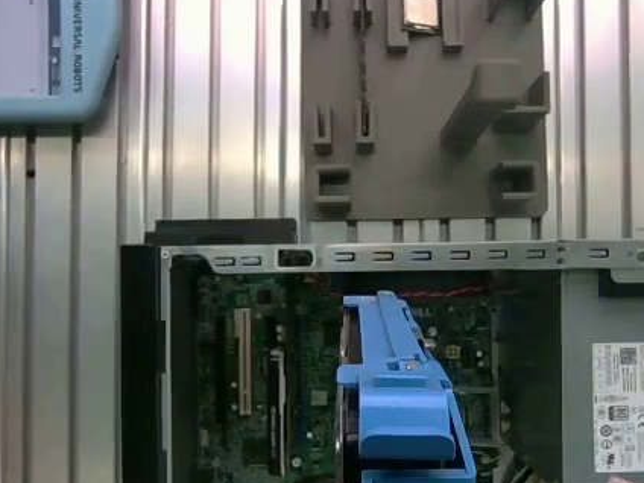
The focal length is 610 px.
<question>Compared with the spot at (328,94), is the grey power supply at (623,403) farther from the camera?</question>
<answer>No</answer>
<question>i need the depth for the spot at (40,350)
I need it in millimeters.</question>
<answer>Roughly 523 mm</answer>
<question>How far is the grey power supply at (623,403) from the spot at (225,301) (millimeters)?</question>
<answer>Roughly 306 mm</answer>
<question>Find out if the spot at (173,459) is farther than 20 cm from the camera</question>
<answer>Yes</answer>
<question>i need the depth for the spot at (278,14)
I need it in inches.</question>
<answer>Roughly 21.3 in</answer>
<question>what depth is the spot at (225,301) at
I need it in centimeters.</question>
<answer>Roughly 50.0 cm</answer>
